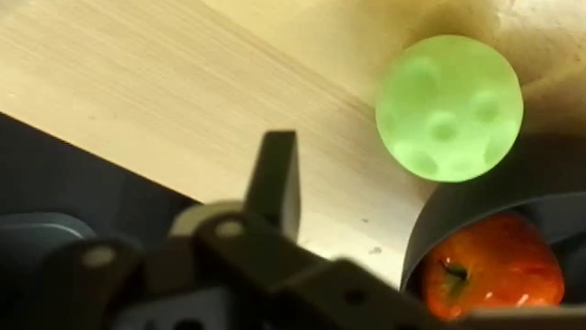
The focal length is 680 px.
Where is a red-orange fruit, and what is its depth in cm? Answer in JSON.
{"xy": [498, 265], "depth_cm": 35.8}
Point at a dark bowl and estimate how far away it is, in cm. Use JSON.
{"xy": [576, 169], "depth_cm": 31.5}
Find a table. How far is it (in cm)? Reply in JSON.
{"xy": [180, 21], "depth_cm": 30.7}
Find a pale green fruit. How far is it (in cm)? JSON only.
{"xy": [450, 109], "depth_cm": 27.7}
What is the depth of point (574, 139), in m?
0.342
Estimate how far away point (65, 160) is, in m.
1.228
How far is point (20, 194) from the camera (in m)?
1.162
